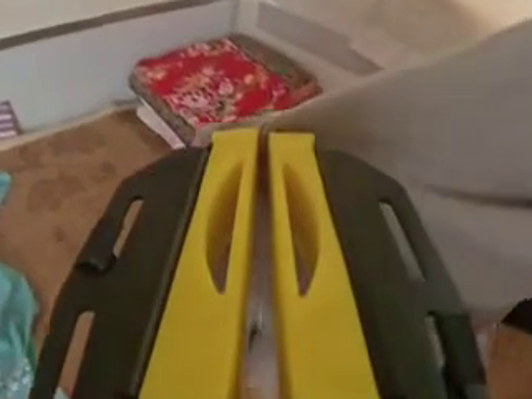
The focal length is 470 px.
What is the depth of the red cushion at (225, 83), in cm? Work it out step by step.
Real span ≈ 63.6 cm
Endpoints: (141, 111), (292, 61)
Apparent span = √((292 - 141)² + (111 - 61)²) = 159 px
Depth = focal length × real span / apparent span = 470 × 63.6 / 159 = 188.0 cm
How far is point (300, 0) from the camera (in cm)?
185.1
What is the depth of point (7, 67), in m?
1.586
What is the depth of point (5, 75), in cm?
159.3
